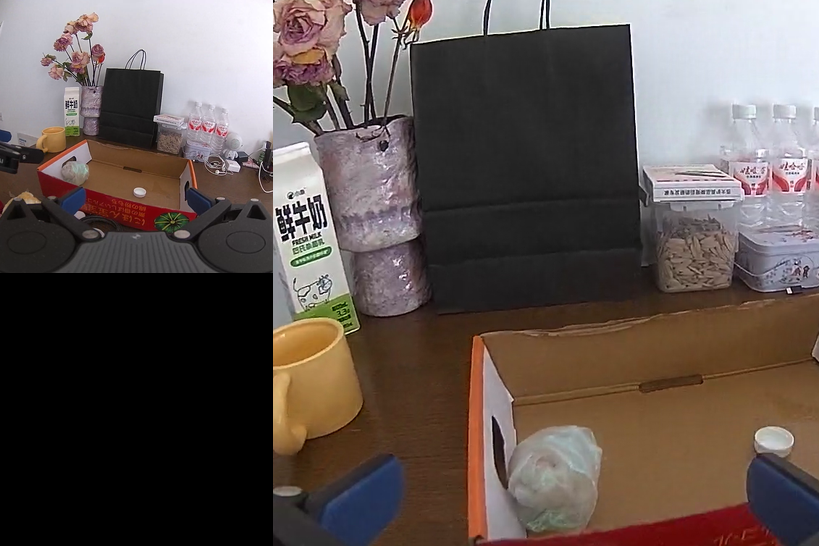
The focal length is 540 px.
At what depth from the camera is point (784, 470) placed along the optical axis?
4.27 inches

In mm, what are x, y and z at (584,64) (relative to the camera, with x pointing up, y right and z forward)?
(233, 40, 572)

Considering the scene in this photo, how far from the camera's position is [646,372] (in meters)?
0.459

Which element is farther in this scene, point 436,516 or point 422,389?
point 422,389

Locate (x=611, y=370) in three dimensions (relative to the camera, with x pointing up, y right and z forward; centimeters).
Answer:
(-8.3, 5.6, 45.5)

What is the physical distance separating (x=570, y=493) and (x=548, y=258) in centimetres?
37.3

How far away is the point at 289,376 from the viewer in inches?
15.86

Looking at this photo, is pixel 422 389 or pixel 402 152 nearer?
pixel 422 389

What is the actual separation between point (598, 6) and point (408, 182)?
1.085ft

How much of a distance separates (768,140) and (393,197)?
494 mm

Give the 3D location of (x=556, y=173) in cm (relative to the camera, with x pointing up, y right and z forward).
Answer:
(11.4, 1.2, 61.2)

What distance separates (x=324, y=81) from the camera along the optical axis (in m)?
0.516

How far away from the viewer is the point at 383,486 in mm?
119

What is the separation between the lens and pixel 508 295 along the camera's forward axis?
2.148 feet

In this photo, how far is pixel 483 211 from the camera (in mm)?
626

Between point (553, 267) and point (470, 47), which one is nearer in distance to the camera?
point (470, 47)

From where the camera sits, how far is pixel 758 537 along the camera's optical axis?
0.239 metres

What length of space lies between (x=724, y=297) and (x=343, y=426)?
0.453m

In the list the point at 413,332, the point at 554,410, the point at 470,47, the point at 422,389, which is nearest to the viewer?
the point at 554,410

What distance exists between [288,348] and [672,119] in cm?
54.7

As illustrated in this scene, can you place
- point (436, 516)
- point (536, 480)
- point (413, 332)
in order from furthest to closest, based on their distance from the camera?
point (413, 332)
point (436, 516)
point (536, 480)

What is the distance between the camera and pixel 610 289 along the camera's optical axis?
0.652m

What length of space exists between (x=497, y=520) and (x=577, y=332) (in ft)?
0.669
